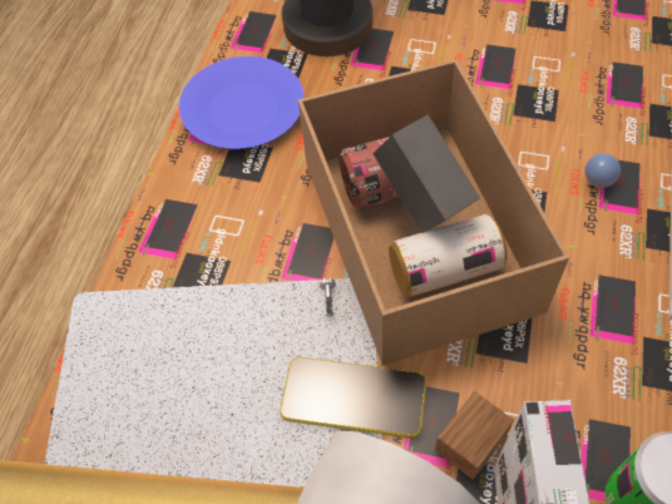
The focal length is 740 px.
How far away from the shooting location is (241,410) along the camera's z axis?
79.4 cm

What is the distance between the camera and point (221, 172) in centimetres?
97.2

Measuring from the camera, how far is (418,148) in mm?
783

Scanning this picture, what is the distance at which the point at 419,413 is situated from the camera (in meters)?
0.77

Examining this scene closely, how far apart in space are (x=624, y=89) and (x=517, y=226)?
32.7cm

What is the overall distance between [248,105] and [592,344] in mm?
550

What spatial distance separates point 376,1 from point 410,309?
0.60 m

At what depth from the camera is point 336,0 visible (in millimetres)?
1028

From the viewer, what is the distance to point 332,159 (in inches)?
38.21

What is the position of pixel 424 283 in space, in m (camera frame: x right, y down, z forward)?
(0.098, 0.035, 0.815)

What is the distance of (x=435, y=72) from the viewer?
89.6 centimetres

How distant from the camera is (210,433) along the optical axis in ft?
2.57

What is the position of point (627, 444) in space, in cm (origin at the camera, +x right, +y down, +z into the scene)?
(30.2, 20.0, 75.3)
